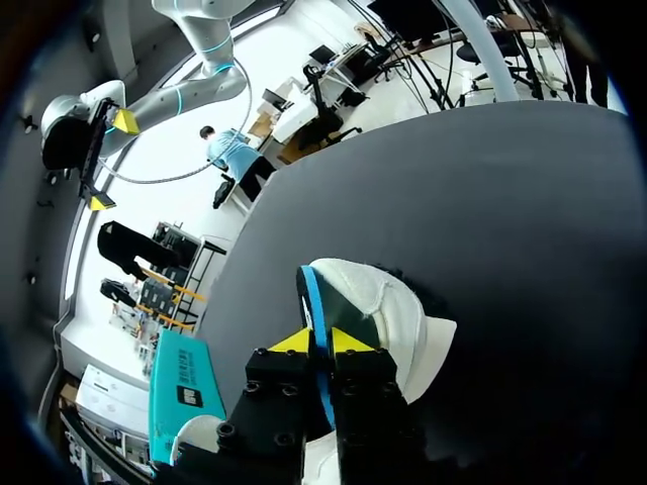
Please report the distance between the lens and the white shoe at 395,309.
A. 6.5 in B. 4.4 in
B.

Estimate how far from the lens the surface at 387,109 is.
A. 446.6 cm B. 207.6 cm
B.

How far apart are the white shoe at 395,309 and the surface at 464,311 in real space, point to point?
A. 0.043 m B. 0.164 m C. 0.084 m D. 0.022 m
C.

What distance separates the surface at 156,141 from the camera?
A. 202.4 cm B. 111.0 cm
A.

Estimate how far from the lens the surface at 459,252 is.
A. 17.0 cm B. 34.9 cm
A.

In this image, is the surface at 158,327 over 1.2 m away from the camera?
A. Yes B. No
A.

